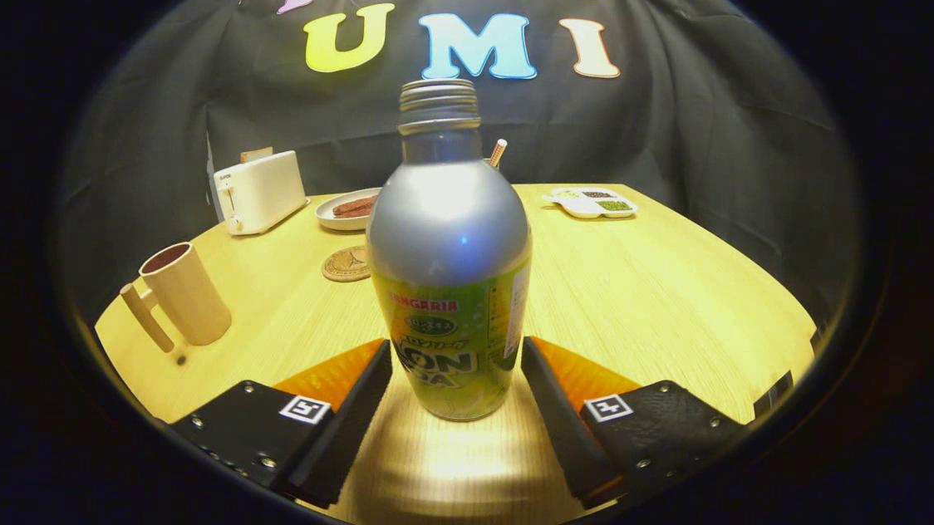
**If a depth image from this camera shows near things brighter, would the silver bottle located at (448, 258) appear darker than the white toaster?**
no

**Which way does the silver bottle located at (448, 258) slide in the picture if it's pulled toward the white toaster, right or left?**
left

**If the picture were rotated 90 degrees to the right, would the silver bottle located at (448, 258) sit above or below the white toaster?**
below

